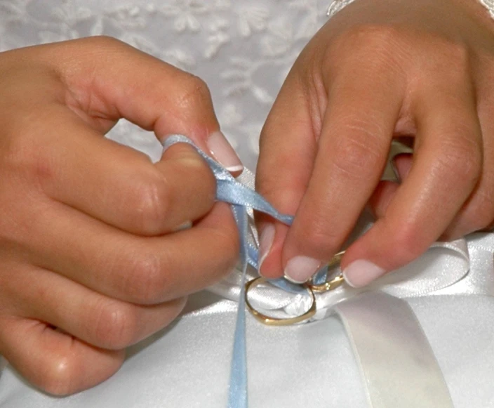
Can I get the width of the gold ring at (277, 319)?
roughly 0.8 inches
